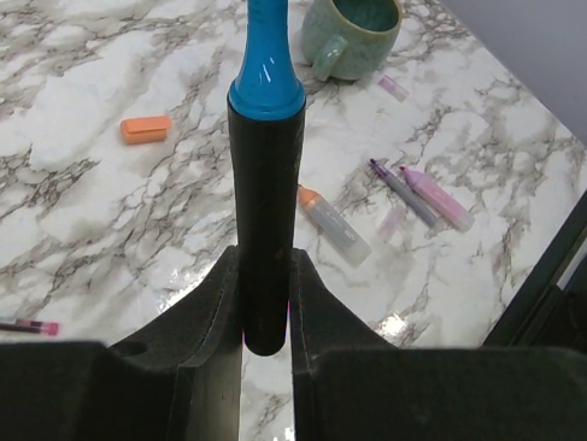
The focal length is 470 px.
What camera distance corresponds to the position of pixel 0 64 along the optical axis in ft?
1.416

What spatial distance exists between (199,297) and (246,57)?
0.166 ft

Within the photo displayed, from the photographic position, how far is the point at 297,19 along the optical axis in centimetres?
58.3

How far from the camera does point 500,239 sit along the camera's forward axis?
1.804ft

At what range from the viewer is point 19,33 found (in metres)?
0.450

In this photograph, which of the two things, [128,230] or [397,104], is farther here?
[397,104]

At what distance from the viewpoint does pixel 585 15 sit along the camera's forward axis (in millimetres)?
625

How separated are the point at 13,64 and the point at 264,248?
440 mm

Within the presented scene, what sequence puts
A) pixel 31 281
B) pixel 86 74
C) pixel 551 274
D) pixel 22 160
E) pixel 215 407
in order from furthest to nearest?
pixel 551 274 > pixel 86 74 > pixel 22 160 > pixel 31 281 > pixel 215 407

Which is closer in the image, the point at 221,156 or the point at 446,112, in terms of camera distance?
the point at 221,156

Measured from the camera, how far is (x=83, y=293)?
0.380 m

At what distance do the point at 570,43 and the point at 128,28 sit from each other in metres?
0.596

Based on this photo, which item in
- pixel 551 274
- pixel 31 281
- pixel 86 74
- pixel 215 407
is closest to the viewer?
pixel 215 407

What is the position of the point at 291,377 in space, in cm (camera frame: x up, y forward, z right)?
(-13.4, 40.9, -0.2)

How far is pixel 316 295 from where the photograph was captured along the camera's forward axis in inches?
4.03

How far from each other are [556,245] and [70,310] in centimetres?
54.0

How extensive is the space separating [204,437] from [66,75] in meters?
0.463

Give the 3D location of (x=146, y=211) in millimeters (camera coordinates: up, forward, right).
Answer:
(8, 423, -132)

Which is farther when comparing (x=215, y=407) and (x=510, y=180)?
(x=510, y=180)

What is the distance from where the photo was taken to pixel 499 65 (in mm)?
683

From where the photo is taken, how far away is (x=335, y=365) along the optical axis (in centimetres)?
3.5

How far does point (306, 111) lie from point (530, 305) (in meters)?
0.331

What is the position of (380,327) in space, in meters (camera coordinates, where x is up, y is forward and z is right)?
(-0.102, 0.455, 0.083)
